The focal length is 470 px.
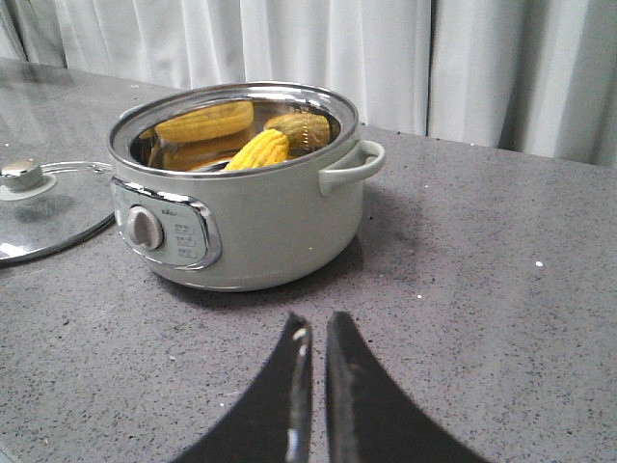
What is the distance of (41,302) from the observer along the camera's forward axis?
0.450m

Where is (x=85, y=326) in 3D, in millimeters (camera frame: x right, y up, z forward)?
(-200, -92, 419)

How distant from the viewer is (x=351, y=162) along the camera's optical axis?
0.411 metres

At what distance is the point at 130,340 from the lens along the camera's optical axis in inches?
15.79

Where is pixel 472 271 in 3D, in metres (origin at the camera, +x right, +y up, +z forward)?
(0.153, -0.048, 0.452)

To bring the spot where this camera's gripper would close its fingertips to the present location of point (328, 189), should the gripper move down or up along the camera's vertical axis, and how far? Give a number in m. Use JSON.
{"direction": "up", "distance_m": 0.058}

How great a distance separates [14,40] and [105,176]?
3.028 feet

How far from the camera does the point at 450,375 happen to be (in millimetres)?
353

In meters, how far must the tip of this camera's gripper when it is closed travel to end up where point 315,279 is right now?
0.339

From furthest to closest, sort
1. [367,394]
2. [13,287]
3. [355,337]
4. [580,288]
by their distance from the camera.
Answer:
[13,287], [580,288], [355,337], [367,394]

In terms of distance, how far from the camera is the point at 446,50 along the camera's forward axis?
0.659 m

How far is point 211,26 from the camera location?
0.889 meters

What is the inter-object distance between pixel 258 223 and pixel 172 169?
17.7 cm

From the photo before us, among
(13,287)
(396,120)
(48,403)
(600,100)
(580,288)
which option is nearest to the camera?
(48,403)

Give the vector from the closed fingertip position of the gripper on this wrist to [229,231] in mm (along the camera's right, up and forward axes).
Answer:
(-67, 23, 264)

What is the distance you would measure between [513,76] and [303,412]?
66.5 cm

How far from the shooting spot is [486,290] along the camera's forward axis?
0.429 meters

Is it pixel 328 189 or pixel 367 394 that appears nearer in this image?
pixel 367 394

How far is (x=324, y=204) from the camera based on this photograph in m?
0.403

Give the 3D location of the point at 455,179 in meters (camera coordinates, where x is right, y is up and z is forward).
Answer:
(0.184, 0.053, 0.608)

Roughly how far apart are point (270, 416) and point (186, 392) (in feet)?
1.013

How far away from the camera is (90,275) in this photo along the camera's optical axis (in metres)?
0.480

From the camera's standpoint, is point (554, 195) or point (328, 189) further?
point (554, 195)

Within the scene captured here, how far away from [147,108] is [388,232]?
28.5cm

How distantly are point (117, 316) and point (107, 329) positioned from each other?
0.60 inches

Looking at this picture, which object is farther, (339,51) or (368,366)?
(339,51)

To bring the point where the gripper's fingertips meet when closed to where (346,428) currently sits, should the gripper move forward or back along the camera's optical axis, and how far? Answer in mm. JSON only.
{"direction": "back", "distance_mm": 39}
